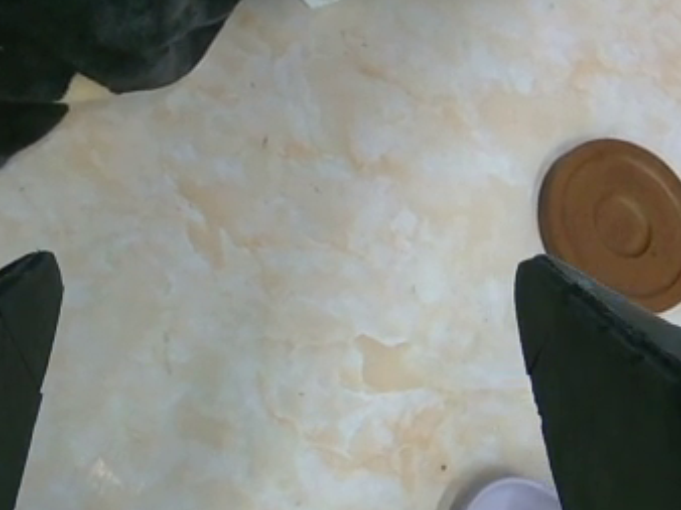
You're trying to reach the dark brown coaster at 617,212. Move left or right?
right
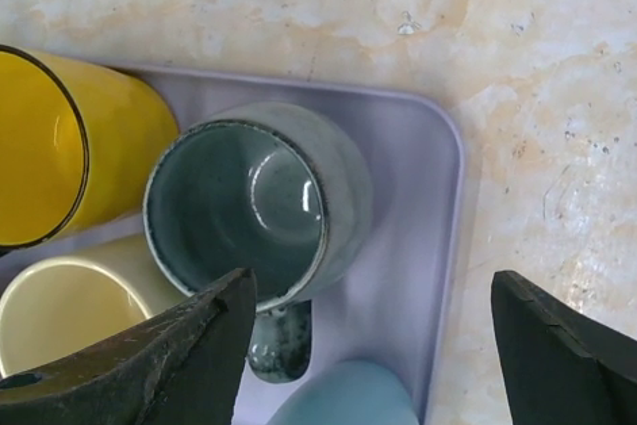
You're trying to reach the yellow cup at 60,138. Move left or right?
left
